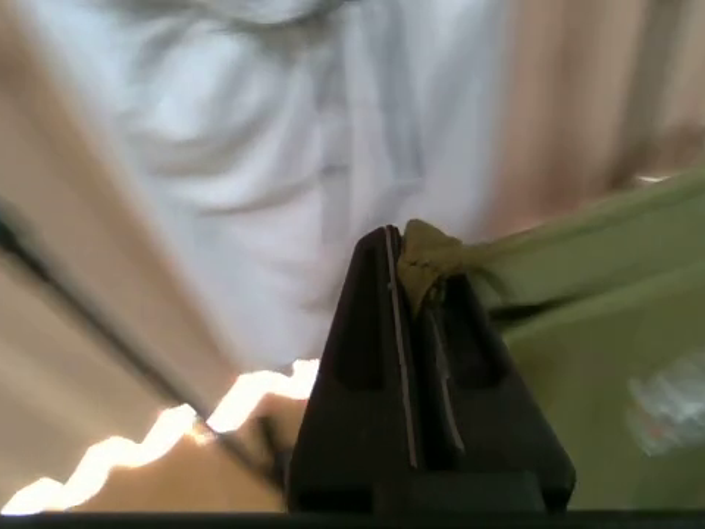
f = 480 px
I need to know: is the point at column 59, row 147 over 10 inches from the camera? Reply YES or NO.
YES
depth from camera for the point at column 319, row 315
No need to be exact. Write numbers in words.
twenty-five inches
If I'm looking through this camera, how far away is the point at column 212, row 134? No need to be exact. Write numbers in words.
sixteen inches
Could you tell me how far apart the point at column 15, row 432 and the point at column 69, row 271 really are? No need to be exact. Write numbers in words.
nineteen inches
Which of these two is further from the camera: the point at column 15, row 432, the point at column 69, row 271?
the point at column 15, row 432
